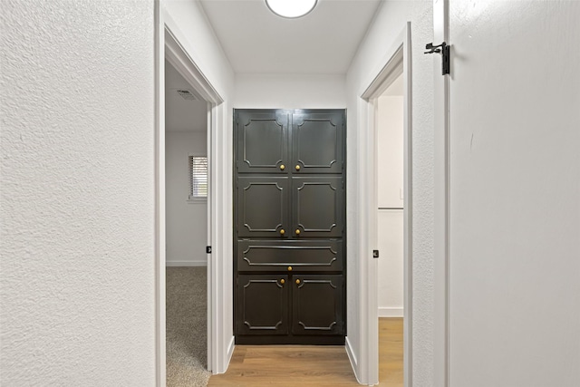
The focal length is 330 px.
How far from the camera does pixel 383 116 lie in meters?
4.01

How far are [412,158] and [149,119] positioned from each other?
1.10 meters

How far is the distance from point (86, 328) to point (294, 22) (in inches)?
82.2

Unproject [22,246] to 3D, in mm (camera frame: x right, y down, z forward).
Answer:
(-514, 103, 631)

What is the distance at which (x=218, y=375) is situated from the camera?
2623 millimetres

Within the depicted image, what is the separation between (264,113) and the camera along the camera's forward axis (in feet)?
10.4

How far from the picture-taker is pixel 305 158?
3172mm

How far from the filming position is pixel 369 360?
8.13 ft

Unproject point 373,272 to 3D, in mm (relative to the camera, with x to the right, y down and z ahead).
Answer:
(640, 602, 2512)

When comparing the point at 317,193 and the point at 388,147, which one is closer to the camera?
the point at 317,193

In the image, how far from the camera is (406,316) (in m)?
1.50

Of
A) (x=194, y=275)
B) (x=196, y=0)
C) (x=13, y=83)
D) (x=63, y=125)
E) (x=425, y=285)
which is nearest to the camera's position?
(x=13, y=83)

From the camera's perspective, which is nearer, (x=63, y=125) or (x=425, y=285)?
(x=63, y=125)

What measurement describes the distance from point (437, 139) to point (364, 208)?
141 cm

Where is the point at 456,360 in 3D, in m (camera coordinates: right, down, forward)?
(0.52, 0.52, 1.02)

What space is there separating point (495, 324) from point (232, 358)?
102 inches

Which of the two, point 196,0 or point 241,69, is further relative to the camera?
point 241,69

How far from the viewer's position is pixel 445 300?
109 centimetres

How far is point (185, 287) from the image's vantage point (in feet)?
16.3

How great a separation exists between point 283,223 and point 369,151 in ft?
3.71

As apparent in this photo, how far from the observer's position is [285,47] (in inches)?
103

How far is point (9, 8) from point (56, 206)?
0.38 m

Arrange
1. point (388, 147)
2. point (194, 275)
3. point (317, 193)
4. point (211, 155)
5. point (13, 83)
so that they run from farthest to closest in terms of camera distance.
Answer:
point (194, 275)
point (388, 147)
point (317, 193)
point (211, 155)
point (13, 83)
